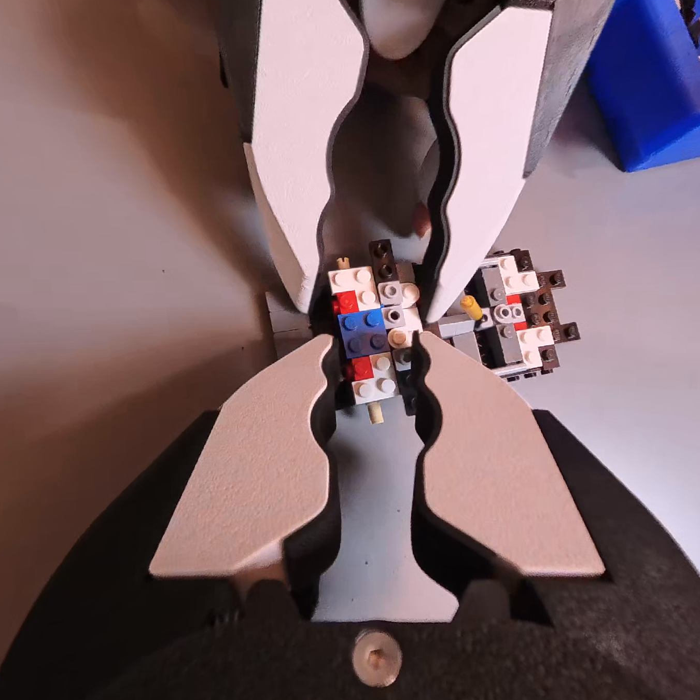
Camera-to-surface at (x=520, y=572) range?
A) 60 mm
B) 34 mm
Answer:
A)
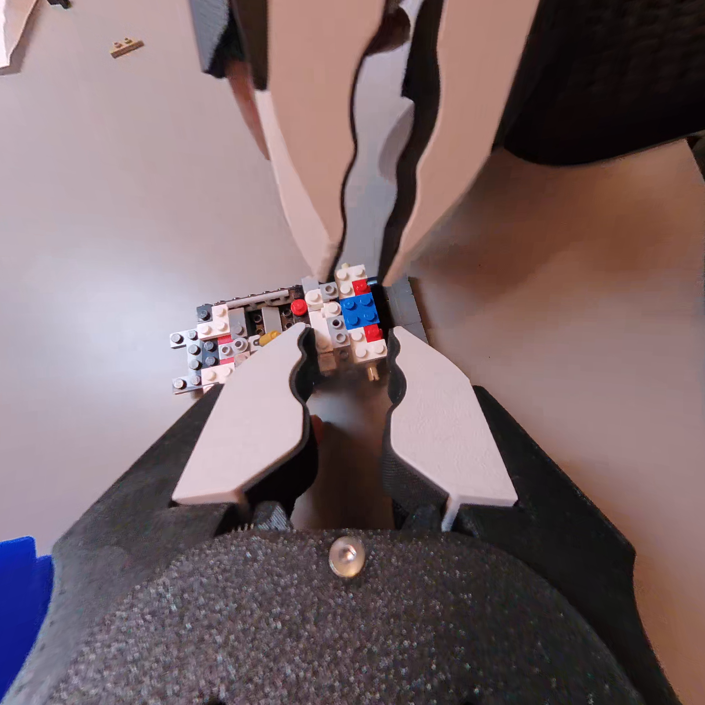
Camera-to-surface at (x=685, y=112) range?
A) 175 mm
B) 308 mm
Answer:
A)
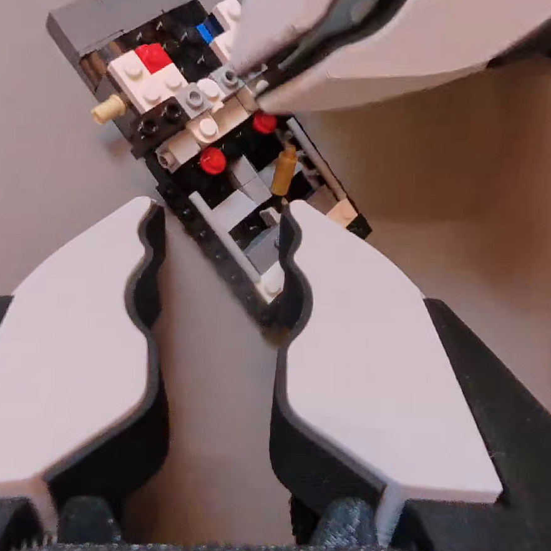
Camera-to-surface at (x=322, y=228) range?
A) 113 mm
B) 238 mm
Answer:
A)
